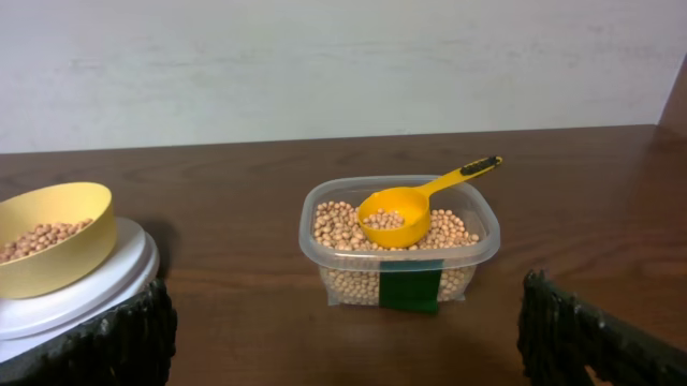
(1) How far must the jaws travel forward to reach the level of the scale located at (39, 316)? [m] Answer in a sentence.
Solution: In the pointing direction, the distance still to close between the jaws and the scale located at (39, 316) is 0.126 m.
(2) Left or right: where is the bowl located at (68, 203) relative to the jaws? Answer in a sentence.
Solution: To reach the bowl located at (68, 203), the hand has to go left.
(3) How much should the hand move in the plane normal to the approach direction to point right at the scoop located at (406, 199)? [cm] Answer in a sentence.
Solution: To line the gripper up with the scoop located at (406, 199) in its own frame, it should move 5.7 cm right and 6.5 cm down.
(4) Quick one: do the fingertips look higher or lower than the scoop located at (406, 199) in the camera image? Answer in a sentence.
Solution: The fingertips are lower in the camera image.
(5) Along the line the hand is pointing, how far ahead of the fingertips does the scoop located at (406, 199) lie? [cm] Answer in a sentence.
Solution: The along-axis distance from the fingertips to the scoop located at (406, 199) works out to 20.7 cm.
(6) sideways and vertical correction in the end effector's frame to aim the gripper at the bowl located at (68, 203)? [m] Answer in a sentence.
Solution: The alignment correction needed for the bowl located at (68, 203) in the tool frame is 0.264 m left and 0.077 m down.
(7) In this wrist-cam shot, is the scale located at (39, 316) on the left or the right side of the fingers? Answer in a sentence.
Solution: With respect to the fingers, the scale located at (39, 316) is located on the left.
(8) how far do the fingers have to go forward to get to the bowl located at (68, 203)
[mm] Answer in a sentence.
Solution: Ignoring sideways offset, the bowl located at (68, 203) is ahead of the fingertips along the tool axis by 223 mm.
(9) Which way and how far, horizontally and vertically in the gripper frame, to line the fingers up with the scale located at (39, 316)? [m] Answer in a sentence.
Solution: In the tool frame, pointing the fingers straight at the scale located at (39, 316) calls for a shift of 0.230 m left and 0.125 m down.
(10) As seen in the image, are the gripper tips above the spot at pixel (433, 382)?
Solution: Yes.
